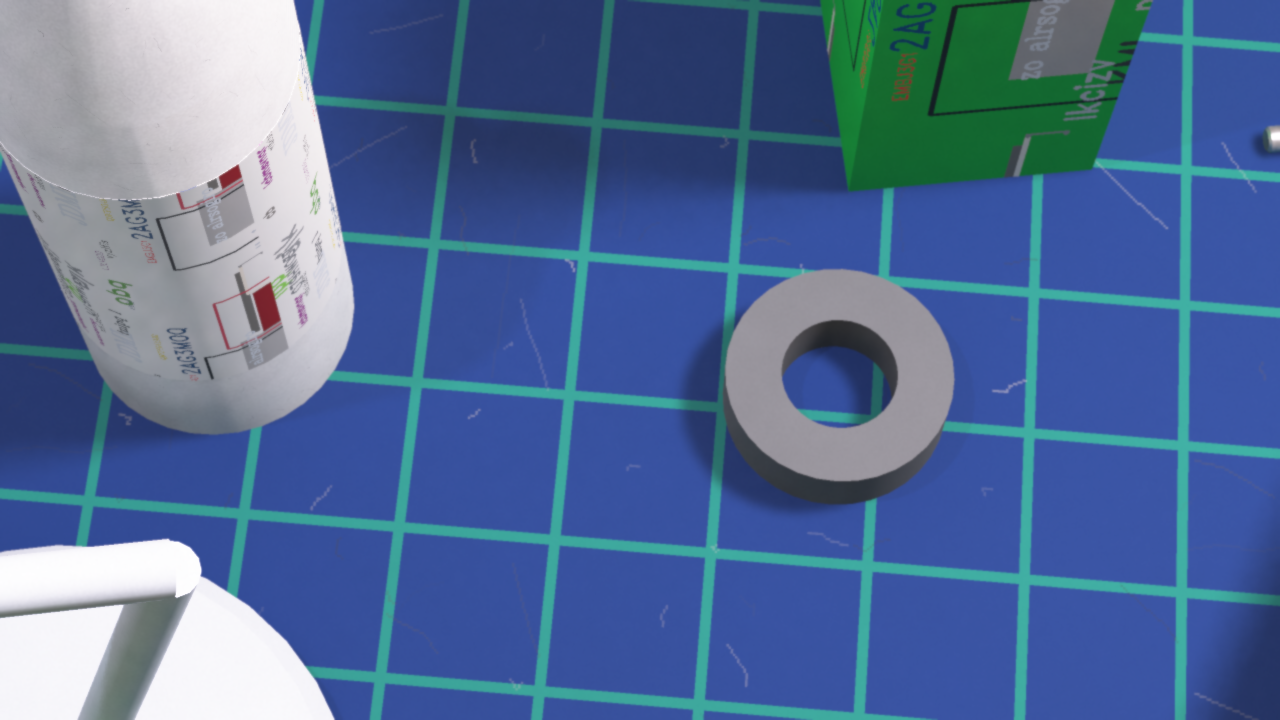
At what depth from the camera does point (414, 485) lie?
0.773m

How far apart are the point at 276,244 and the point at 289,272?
1.9cm

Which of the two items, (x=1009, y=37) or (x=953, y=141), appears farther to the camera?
(x=953, y=141)

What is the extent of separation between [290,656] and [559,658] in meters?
0.072

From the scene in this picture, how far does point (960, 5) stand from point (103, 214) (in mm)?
223

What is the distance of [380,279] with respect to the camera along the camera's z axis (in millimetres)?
797

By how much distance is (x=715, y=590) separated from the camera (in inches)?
30.03

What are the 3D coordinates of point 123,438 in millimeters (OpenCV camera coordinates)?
(-143, 22, 778)

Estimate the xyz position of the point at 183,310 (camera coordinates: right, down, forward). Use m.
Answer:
(-0.114, -0.012, 0.699)

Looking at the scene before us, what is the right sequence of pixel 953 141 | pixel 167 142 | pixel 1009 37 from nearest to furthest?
pixel 167 142 < pixel 1009 37 < pixel 953 141

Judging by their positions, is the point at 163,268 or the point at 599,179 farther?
the point at 599,179

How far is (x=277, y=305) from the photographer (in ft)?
2.359

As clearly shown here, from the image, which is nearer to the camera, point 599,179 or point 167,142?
point 167,142

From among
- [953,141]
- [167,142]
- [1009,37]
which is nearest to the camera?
[167,142]

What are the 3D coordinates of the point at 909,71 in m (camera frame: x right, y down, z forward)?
(0.072, -0.077, 0.743)

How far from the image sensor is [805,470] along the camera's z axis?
2.480 ft

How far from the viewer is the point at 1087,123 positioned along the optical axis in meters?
0.784

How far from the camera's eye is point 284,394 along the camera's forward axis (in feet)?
2.522

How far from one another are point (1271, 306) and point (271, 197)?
11.69 inches

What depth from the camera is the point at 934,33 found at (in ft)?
2.380

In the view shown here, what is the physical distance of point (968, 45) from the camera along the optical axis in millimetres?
733

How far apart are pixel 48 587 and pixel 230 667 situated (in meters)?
0.198

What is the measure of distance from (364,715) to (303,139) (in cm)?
16.6
